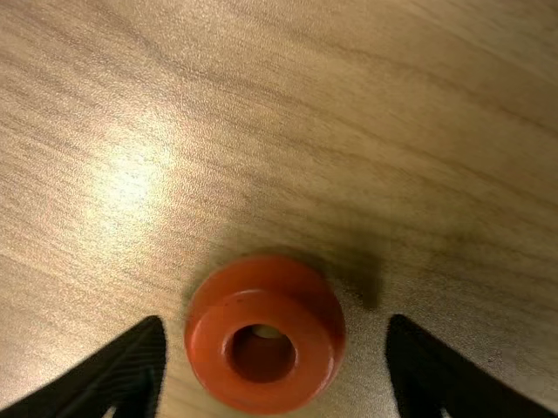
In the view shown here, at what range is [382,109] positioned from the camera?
8.6cm

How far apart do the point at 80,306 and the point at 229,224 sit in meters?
0.056

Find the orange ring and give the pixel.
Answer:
[264,340]

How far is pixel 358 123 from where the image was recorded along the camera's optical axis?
0.285ft

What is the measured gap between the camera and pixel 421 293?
0.323ft

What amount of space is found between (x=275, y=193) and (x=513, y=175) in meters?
0.063

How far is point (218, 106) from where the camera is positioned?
0.088 metres

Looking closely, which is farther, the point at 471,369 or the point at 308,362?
the point at 308,362

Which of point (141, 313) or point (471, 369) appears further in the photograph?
point (141, 313)

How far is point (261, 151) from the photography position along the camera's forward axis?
3.56 inches

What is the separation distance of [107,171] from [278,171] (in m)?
0.048

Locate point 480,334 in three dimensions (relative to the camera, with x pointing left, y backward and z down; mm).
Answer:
(-62, -101, 38)

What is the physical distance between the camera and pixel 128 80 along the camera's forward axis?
87 mm

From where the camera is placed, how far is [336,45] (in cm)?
8.3

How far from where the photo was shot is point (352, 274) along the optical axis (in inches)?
3.86

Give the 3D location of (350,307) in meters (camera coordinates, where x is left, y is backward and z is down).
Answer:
(-0.023, -0.101, 0.029)

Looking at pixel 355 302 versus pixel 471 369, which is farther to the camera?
pixel 355 302

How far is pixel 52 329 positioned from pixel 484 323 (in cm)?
13.5
